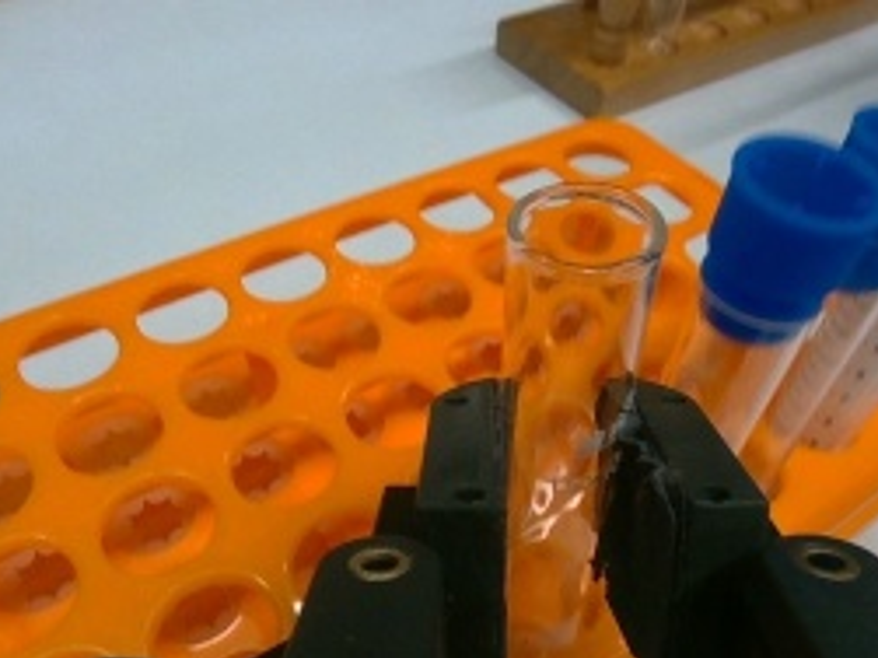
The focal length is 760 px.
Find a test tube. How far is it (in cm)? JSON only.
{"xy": [809, 201], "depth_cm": 8.0}
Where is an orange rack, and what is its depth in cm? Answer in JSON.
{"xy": [68, 491], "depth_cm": 12.7}
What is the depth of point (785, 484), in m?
0.138
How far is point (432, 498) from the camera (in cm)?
7.8
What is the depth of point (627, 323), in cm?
7.2
